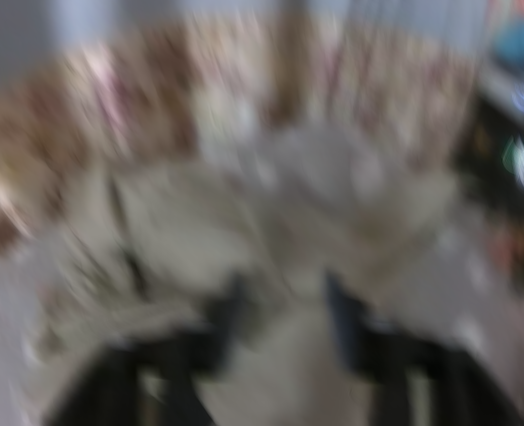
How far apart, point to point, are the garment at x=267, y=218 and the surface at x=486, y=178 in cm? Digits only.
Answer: 90.9
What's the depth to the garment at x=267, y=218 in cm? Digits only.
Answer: 34.3
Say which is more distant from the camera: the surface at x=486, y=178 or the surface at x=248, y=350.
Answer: surface at x=486, y=178
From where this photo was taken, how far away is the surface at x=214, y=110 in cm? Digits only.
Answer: 47.2
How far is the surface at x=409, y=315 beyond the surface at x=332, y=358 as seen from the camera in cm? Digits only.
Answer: 3.8
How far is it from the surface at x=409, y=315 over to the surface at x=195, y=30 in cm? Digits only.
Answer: 54.4
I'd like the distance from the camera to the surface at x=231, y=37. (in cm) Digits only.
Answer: 35.1
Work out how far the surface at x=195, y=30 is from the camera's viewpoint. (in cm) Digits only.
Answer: 34.1
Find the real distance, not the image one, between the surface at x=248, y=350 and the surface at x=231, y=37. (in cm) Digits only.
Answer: 45.4
